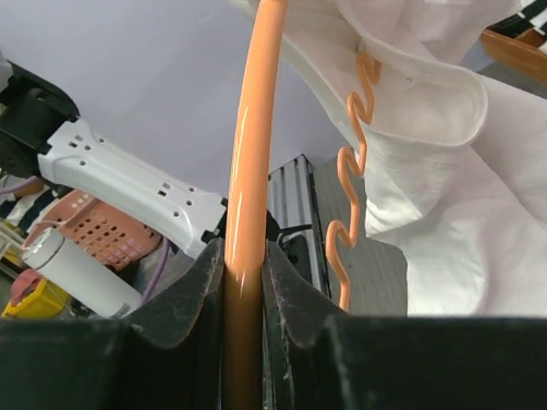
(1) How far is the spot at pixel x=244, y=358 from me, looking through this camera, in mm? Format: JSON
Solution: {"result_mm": 105}
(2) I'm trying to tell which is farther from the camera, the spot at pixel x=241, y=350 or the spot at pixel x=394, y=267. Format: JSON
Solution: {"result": "spot at pixel x=394, y=267"}
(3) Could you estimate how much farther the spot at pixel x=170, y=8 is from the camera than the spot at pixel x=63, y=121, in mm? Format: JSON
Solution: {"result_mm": 184}
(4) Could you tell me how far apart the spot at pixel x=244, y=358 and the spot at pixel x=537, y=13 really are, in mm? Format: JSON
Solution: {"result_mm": 592}
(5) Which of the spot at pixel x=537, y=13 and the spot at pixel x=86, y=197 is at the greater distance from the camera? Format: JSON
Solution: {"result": "spot at pixel x=86, y=197"}
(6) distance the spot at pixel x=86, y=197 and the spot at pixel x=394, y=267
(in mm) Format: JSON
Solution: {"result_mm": 807}
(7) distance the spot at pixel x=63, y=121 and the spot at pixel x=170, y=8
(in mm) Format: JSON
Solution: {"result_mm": 283}
